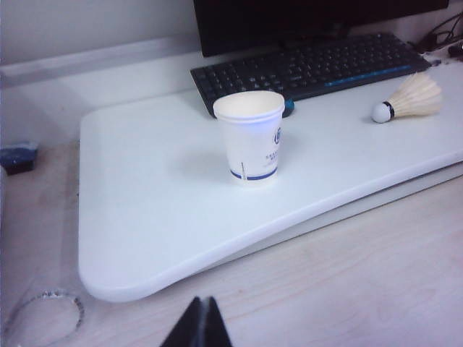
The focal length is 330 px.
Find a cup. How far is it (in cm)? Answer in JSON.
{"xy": [250, 137], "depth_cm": 32.5}
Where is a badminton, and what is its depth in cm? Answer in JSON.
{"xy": [409, 99], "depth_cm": 45.7}
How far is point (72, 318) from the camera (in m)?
0.315
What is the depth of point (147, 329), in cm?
29.9
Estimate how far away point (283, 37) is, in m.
0.619
